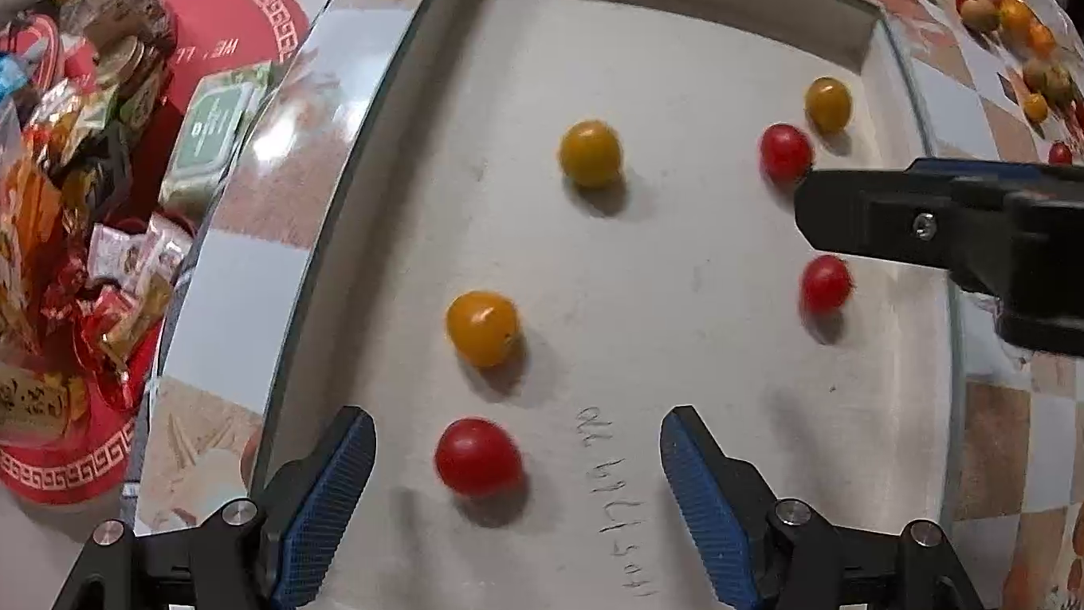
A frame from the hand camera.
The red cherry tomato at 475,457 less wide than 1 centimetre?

no

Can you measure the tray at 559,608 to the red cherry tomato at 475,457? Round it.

The tray at 559,608 and the red cherry tomato at 475,457 sit about 6 centimetres from each other.

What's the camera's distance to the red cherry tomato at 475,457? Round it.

As far as I can tell, the red cherry tomato at 475,457 is 12 centimetres from the camera.

